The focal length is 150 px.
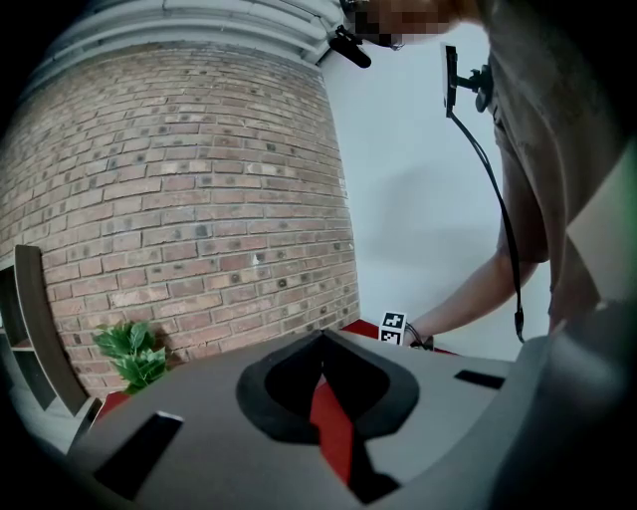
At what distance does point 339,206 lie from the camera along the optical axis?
2.565 feet

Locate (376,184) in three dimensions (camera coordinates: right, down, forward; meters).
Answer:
(0.297, -0.357, 0.681)

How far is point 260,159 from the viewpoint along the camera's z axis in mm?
538

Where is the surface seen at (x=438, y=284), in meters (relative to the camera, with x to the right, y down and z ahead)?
(0.515, 0.121, 0.531)

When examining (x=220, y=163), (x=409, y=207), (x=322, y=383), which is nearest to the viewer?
(x=322, y=383)

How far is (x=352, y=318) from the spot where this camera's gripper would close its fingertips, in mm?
810

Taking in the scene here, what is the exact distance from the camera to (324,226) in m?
0.72

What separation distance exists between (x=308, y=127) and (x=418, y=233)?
0.79 metres

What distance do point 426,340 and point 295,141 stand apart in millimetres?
940

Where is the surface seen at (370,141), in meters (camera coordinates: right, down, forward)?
(0.279, -0.597, 0.649)

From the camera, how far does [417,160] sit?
51.4cm

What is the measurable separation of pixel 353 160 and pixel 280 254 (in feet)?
2.15

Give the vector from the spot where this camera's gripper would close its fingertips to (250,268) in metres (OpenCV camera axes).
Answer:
(-0.254, -0.008, 0.415)

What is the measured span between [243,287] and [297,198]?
0.43m

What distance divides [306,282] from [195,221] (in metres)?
0.49

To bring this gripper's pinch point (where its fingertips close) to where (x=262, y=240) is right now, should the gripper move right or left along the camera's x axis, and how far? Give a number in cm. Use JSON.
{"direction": "left", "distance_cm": 21.8}

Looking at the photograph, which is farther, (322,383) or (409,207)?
(409,207)

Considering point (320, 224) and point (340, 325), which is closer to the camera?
point (320, 224)

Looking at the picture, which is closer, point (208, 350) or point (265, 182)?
point (208, 350)

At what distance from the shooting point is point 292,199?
62.3 cm

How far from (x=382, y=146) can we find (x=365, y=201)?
29.4cm

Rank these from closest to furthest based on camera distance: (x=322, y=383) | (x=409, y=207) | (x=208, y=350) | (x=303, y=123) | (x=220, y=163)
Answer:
(x=322, y=383)
(x=208, y=350)
(x=220, y=163)
(x=409, y=207)
(x=303, y=123)

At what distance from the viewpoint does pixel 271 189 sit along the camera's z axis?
0.57m

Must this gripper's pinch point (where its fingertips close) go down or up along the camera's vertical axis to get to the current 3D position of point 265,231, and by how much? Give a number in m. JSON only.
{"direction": "up", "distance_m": 0.148}

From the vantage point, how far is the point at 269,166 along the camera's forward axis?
0.56 meters

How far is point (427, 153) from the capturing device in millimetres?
474

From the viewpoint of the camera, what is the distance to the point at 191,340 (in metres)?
0.39
